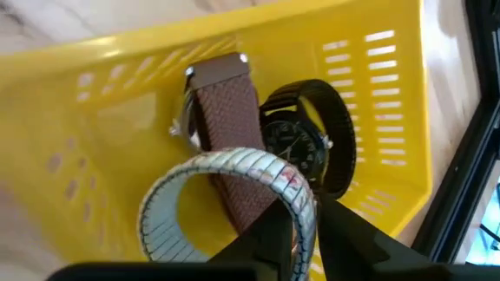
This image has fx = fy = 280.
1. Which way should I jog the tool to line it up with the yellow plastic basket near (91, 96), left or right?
left
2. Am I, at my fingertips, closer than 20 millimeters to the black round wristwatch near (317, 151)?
nope
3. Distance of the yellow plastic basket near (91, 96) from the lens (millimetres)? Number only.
99
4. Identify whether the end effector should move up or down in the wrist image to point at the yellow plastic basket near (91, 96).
up
